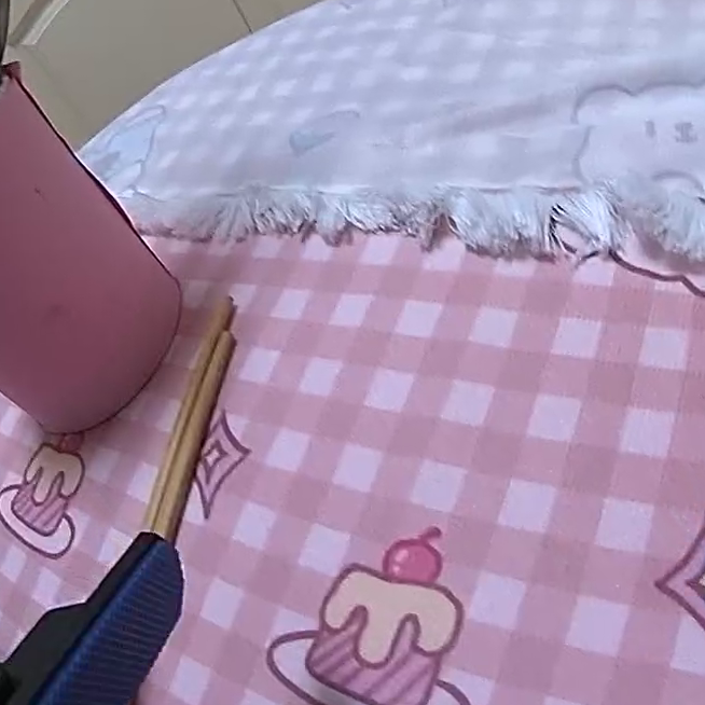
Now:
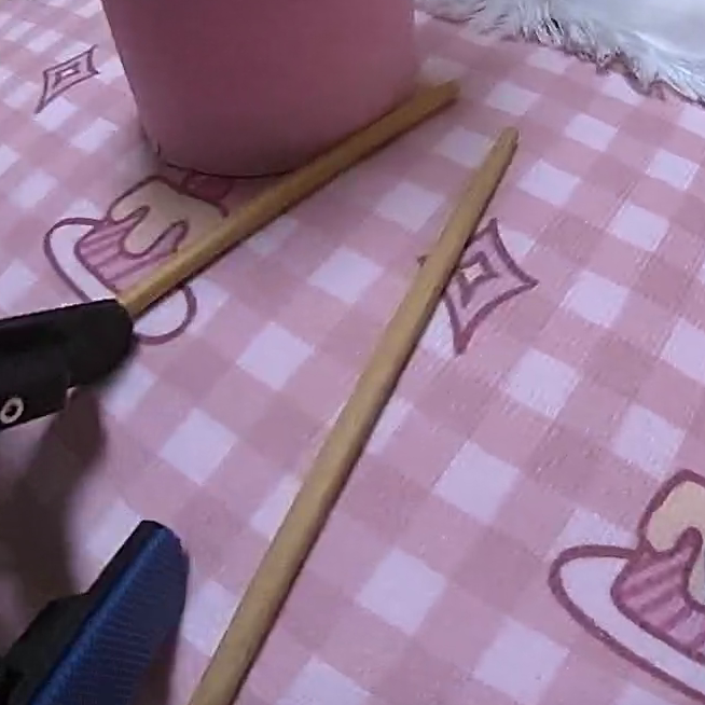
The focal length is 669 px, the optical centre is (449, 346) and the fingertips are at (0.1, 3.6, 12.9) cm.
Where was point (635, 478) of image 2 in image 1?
[315, 578]
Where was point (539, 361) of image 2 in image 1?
[252, 510]
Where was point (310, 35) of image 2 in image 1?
[68, 337]
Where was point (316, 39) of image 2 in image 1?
[73, 338]
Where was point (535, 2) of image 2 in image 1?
[253, 197]
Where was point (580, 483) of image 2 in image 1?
[280, 590]
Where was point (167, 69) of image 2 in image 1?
[14, 386]
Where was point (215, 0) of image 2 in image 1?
[3, 345]
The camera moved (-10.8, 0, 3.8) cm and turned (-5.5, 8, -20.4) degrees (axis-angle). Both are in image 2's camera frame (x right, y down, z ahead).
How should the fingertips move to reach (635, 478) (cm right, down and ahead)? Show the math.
Same point in image 1: (315, 578)
Lens distortion: significant, but it mostly cancels in the depth
With the camera's turn undone = (315, 578) rotated by (5.5, -8, 20.4) degrees = (157, 440)
Shift in x = 157 - 635 = -478 px
Pixels from centre = 157 - 449 = -292 px
Depth = (focal length × move right - pixels from centre × move ahead) / shift = (669 × (-10.8) - (-292) × 3.8) / (-478) = (-7225.2 - (-1109.6)) / (-478) = -6115.6 / (-478) = 12.8 cm
Right of the camera ≈ 3.7 cm
Down from the camera ≈ 2.6 cm
Offset = (right, down, depth) - fingertips = (3.7, 2.6, 12.8) - (0.1, 3.6, 12.9) = (3.6, -1.0, -0.1) cm
Would closing now pinch that exact spot? maybe
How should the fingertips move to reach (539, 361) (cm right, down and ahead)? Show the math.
Same point in image 1: (252, 510)
Lens distortion: small
With the camera's turn undone = (252, 510) rotated by (5.5, -8, 20.4) degrees = (114, 353)
Shift in x = 114 - 539 = -425 px
Pixels from centre = 114 - 449 = -335 px
Depth = (focal length × move right - pixels from centre × move ahead) / shift = (669 × (-10.8) - (-335) × 3.8) / (-425) = (-7225.2 - (-1273)) / (-425) = -5952.2 / (-425) = 14.0 cm
Right of the camera = (x - centre x) × depth / focal length = (539 - 449) × 14.0 / 669 = 1.9 cm
Down from the camera = (y - centre y) × depth / focal length = (361 - 346) × 14.0 / 669 = 0.3 cm
Offset = (right, down, depth) - fingertips = (1.9, 0.3, 14.0) - (0.1, 3.6, 12.9) = (1.8, -3.3, 1.1) cm
Would closing now pinch that exact spot? no
